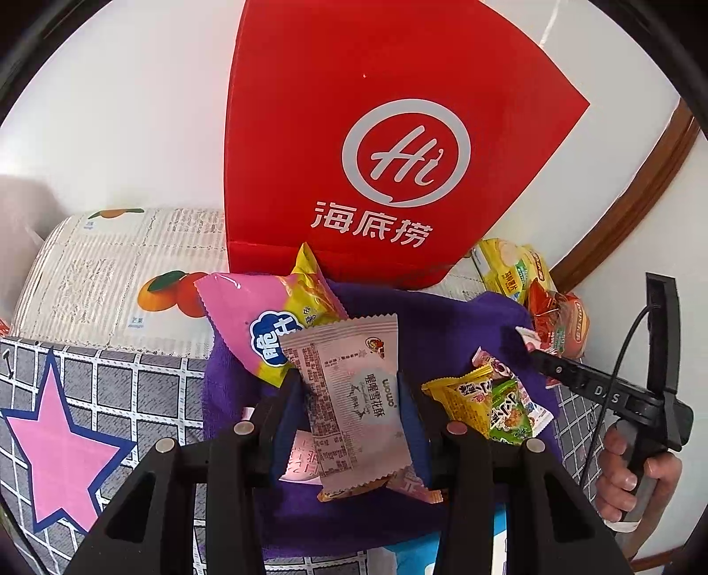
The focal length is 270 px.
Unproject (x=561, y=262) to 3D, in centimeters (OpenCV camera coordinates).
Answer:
(52.4, -11.2, 51.6)

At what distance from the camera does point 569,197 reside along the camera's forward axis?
0.337 meters

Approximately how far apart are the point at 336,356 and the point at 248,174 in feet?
0.414

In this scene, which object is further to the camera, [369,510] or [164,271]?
[164,271]

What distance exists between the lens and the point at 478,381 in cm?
21.7

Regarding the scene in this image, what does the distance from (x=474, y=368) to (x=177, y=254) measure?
0.337 meters

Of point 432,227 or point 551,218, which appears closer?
point 432,227

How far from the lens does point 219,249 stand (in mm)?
256

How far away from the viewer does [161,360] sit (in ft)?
0.584

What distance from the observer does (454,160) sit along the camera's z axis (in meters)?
0.151

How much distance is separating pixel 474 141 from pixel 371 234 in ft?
0.355

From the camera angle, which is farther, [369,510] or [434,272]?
[434,272]

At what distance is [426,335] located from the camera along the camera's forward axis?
0.874 feet

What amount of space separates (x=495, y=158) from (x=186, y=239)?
11.61 inches

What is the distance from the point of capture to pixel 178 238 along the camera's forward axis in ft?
0.804

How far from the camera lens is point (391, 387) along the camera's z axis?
0.118m

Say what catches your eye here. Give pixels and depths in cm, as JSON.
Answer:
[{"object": "tall red paper bag", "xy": [376, 141], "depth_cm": 13.9}, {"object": "yellow packet", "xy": [465, 398], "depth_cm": 20.2}, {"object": "pale pink snack packet", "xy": [349, 398], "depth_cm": 11.5}, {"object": "purple cloth", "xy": [442, 319], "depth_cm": 26.8}]

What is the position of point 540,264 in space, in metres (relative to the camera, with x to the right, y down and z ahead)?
(0.311, -0.070, 0.361)
